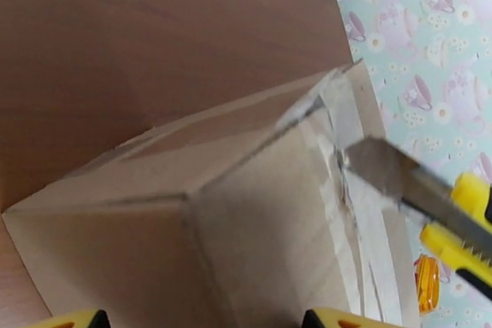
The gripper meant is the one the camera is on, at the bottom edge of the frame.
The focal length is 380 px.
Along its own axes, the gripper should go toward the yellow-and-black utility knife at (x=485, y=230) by 8.4 centimetres right and 1.8 centimetres up.
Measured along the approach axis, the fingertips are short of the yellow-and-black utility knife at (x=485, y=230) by 0.6 centimetres.
